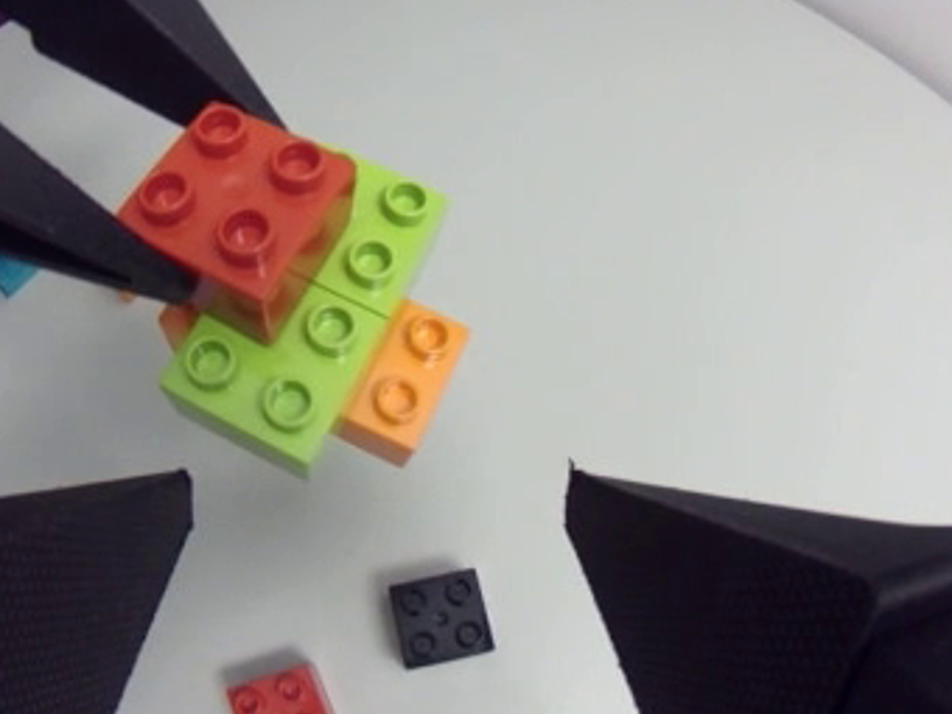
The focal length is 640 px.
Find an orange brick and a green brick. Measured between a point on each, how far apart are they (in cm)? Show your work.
Orange brick: pixel (385, 421), depth ≈ 11.7 cm
Green brick: pixel (264, 393), depth ≈ 10.4 cm
Offset across the image ≈ 2.1 cm
Depth offset = 11.7 - 10.4 = 1.3 cm
Distance = √(offset across the image² + depth offset²) = √(2.1² + 1.3²) = 2.5 cm
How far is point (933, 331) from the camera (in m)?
0.261
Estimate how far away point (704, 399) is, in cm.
25.7
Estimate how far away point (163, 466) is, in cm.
26.0
